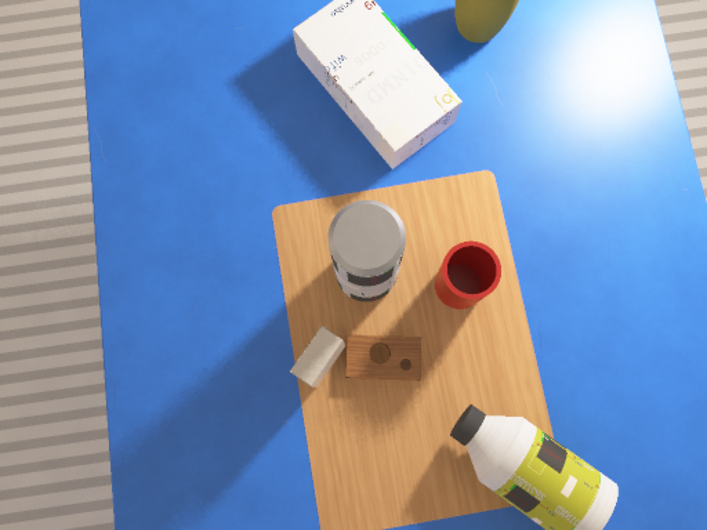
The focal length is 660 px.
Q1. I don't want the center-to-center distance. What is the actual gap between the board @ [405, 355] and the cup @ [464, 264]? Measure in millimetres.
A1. 36

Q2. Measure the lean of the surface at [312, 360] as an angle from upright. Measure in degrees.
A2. 90

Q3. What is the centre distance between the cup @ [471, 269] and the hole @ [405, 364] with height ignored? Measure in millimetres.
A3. 84

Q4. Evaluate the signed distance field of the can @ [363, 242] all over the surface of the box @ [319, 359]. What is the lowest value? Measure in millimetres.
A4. 36

